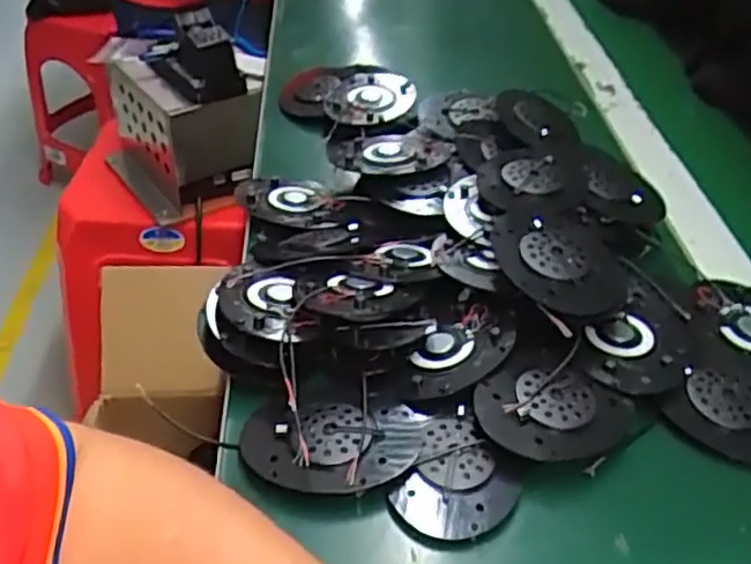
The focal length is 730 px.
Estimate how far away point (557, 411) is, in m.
0.364
